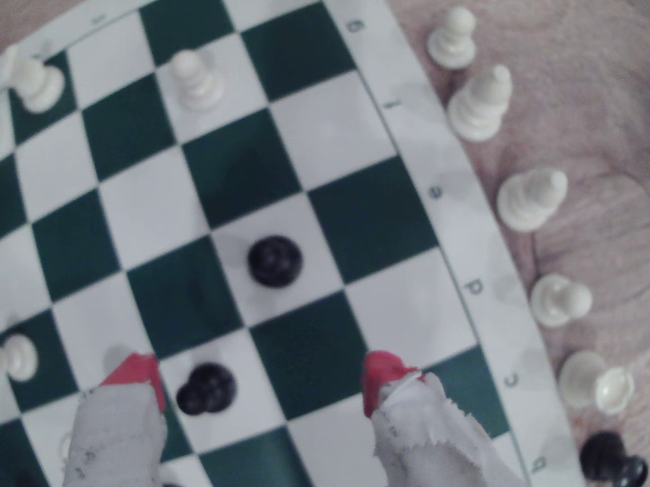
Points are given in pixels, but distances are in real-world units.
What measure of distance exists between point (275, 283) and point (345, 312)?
30 mm

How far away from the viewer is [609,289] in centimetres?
19.0

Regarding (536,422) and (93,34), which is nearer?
(536,422)

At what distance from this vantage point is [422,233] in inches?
7.72

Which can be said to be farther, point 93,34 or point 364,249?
point 93,34

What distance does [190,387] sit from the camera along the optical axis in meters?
0.168

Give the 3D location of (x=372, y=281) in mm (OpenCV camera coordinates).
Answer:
(16, 13, 195)

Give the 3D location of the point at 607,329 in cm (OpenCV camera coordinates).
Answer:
(11.0, 3.3, 18.8)

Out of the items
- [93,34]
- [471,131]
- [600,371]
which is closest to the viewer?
[600,371]

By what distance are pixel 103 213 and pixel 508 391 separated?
0.168 meters

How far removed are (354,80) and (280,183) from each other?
0.050 meters

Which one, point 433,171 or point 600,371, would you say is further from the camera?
point 433,171

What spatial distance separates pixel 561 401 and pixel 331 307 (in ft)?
0.311

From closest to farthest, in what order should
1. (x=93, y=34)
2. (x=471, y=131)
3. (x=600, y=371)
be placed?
(x=600, y=371) < (x=471, y=131) < (x=93, y=34)

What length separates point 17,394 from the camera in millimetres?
197

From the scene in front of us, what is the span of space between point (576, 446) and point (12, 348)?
22.8 cm

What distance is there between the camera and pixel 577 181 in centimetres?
19.6

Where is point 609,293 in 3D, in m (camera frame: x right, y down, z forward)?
(0.111, 0.019, 0.189)

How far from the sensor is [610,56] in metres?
0.203

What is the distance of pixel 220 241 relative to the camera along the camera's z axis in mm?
200

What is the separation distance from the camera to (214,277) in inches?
7.82

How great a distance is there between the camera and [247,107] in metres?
0.207

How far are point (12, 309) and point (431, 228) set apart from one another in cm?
17.4
